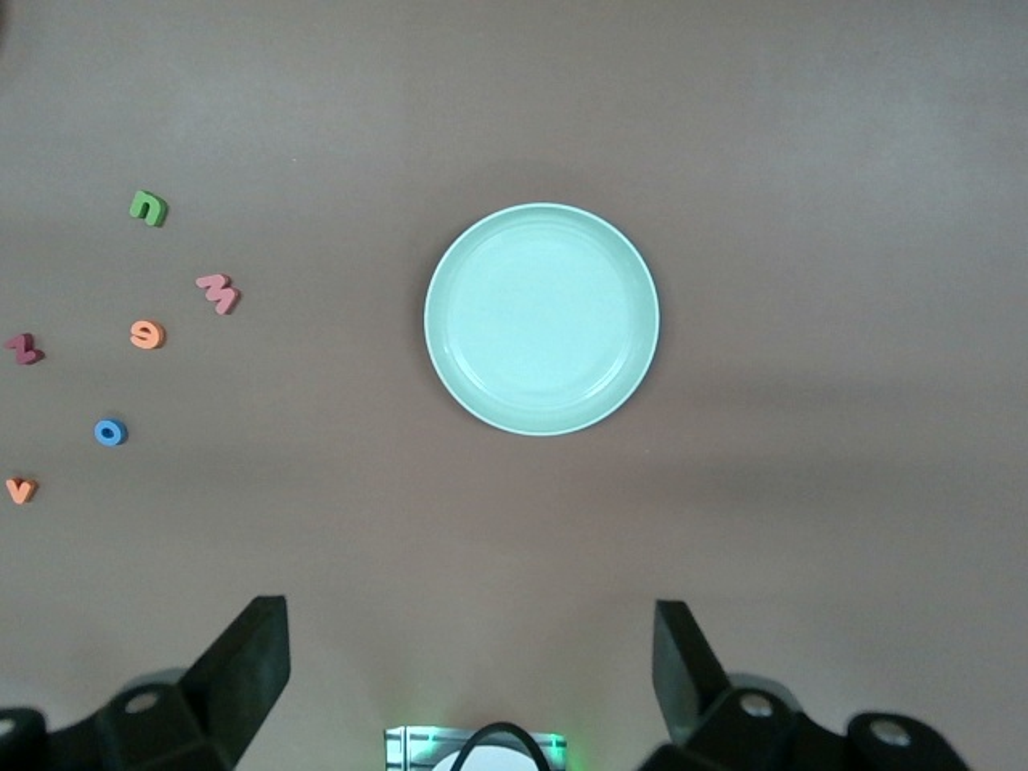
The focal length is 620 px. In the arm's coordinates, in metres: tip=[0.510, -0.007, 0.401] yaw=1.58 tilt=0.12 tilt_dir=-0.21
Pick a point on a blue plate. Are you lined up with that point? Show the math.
Blue plate: pixel (540, 305)
Where the gripper would land: (513, 350)
Error right in the image ≈ 0.024 m
Error up in the image ≈ 0.039 m
Image right, in the arm's axes = (cos(yaw), sin(yaw)) = (cos(1.58), sin(1.58)) = (-0.009, 1.000)
Image up, in the arm's axes = (-sin(yaw), cos(yaw)) = (-1.000, -0.009)
Move = error right * image right + error up * image up = 0.024 * (-0.009, 1.000) + 0.039 * (-1.000, -0.009) = (-0.039, 0.024) m
New position = tip + move = (0.510, -0.007) + (-0.039, 0.024) = (0.471, 0.017) m
Length of the move = sqrt((-0.039)^2 + 0.024^2) = 0.046 m
Lined up (within 0.02 m)? 0.046 >= 0.02, so no
